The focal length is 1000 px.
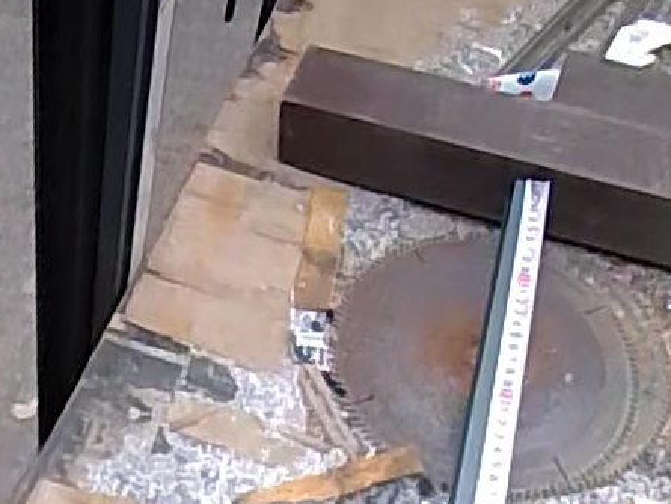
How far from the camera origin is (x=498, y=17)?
1.071 metres

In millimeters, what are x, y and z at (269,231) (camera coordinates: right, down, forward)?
(-57, -18, 853)

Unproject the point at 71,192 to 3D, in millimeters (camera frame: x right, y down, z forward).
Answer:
(-181, -41, 680)

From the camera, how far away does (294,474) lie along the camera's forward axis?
2.379ft

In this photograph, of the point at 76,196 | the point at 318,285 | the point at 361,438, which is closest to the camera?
the point at 76,196

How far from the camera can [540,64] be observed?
1000 mm

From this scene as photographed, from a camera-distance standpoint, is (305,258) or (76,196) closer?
(76,196)

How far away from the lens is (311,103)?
84.6 centimetres

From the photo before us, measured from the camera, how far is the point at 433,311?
83.0cm

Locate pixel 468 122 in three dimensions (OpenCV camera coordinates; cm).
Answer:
(11.1, -10.8, 83.0)

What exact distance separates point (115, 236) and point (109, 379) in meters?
0.120

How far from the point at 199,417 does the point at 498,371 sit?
22.9 cm

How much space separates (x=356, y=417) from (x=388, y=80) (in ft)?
0.948

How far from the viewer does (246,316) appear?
80.4 cm

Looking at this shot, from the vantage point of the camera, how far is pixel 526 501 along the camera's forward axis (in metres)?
0.731

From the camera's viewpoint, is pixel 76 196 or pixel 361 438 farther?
pixel 361 438

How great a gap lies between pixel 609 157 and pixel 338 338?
274 mm

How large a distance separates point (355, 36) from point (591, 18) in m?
0.261

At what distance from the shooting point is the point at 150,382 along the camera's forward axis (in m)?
0.751

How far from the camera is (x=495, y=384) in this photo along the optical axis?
647 millimetres

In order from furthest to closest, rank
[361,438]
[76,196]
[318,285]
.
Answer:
[318,285], [361,438], [76,196]

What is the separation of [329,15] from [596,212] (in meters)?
0.366

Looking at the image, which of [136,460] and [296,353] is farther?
[296,353]
